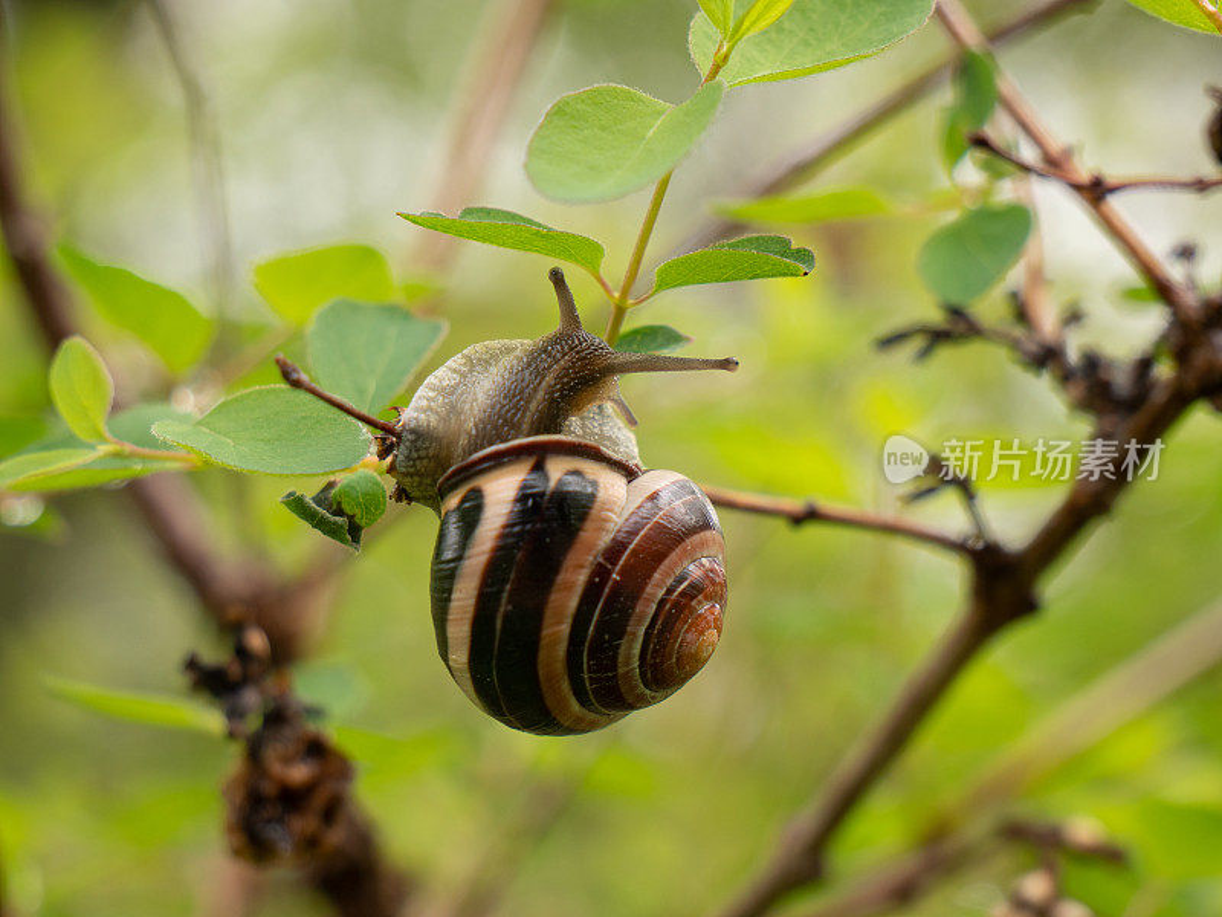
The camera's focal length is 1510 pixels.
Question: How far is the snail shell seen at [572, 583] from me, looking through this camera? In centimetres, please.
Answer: 10.5 centimeters

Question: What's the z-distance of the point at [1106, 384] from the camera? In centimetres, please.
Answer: 13.1 centimeters

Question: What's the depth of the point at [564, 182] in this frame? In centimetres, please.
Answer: 9.7 centimeters

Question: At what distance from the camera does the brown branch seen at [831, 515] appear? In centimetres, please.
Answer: 12.2 centimeters

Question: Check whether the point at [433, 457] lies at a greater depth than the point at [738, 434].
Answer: no

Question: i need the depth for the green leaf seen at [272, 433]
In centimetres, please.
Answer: 10.5 centimeters

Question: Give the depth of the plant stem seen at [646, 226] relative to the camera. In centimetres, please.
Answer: 9.9 centimeters

